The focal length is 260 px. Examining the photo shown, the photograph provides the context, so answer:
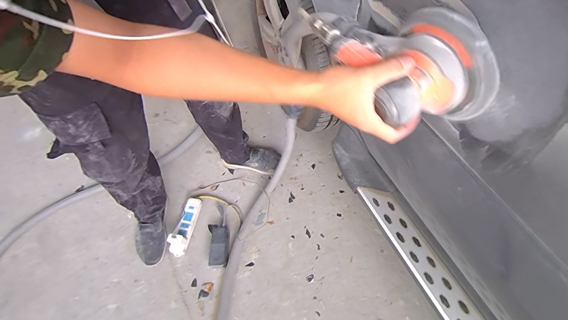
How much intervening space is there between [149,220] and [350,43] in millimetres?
888

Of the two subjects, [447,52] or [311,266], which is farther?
[311,266]

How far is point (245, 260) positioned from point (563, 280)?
79.9 cm

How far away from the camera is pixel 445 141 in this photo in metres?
0.398

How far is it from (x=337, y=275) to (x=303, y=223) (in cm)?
20.7

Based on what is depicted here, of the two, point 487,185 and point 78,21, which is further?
point 487,185

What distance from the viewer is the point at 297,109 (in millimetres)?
810

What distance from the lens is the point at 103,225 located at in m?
1.051

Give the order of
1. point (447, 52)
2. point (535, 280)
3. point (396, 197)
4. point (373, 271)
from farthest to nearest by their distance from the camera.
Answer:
1. point (373, 271)
2. point (396, 197)
3. point (535, 280)
4. point (447, 52)

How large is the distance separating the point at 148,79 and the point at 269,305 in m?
0.807

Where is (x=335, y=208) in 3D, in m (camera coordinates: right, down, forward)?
(0.195, 0.181, 0.995)

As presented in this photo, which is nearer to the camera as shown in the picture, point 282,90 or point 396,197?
point 282,90

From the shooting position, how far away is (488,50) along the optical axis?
26.7 cm

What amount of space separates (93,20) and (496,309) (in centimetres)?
73.9

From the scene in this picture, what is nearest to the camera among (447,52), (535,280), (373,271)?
(447,52)

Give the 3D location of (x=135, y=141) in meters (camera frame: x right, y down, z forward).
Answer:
(-0.356, -0.045, 0.633)

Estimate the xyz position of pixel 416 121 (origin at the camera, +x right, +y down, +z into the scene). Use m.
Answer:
(0.168, -0.049, 0.335)

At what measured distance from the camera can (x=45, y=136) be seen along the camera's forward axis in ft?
4.407

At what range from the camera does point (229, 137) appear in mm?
932

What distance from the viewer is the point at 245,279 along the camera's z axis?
90.4 centimetres

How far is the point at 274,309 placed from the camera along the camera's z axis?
862 mm

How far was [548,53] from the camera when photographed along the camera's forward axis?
9.18 inches

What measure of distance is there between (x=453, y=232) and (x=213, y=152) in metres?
0.922
